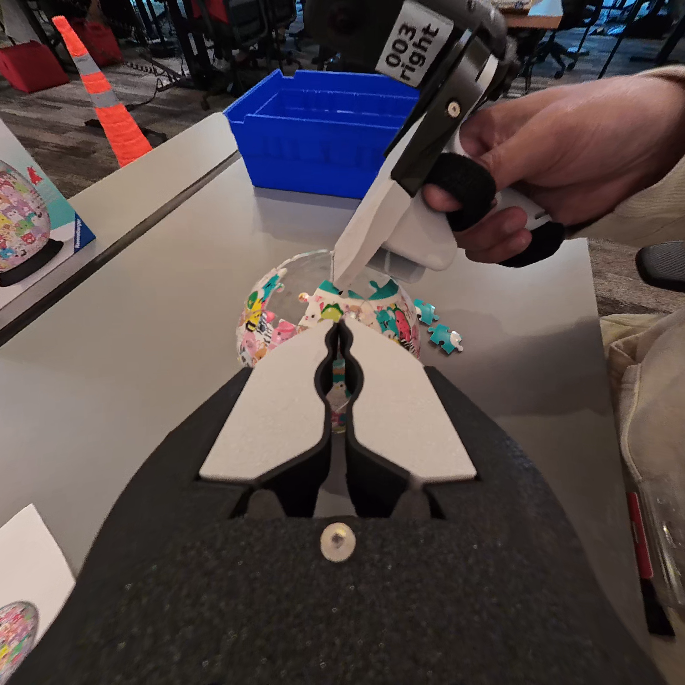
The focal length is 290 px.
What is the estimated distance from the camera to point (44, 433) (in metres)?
0.246

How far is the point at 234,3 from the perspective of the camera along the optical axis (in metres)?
2.010

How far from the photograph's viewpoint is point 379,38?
6.44 inches

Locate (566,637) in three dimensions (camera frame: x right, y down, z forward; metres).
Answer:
(0.031, 0.040, 0.040)

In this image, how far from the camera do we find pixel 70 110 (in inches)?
99.71

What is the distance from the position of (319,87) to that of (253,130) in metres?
0.208

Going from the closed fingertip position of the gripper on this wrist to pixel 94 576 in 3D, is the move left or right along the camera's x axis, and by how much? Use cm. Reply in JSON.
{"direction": "left", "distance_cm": 4.1}

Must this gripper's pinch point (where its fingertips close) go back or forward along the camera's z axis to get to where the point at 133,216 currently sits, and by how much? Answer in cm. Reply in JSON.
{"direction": "forward", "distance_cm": 28.5}

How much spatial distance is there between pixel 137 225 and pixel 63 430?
0.304 meters

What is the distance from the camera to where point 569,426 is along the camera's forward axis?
9.66 inches

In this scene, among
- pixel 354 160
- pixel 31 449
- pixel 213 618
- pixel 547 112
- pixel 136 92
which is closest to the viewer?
pixel 213 618

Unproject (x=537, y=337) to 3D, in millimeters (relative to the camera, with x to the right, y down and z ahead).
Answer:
(202, -5, 299)

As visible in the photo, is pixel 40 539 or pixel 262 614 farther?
pixel 40 539

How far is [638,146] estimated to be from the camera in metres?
0.153

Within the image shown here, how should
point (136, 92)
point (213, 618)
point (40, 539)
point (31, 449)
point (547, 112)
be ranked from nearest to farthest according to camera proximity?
point (213, 618)
point (547, 112)
point (40, 539)
point (31, 449)
point (136, 92)

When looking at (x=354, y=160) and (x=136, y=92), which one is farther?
(x=136, y=92)

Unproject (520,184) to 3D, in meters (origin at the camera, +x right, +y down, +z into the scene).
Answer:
(0.110, -0.098, 0.178)

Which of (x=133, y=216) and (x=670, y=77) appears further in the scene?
(x=133, y=216)

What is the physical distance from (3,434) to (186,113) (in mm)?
3167

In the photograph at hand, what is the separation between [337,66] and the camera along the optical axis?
155.3 cm

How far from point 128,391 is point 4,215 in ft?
0.820

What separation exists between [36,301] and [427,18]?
0.456 meters

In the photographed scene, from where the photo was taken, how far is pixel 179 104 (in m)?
2.580

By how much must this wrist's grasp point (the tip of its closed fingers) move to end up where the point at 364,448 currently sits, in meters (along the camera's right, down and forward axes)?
(0.007, 0.035, -0.074)

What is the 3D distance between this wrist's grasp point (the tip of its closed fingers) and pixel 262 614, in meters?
0.113

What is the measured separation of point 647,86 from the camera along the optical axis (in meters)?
0.149

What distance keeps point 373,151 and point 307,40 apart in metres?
4.774
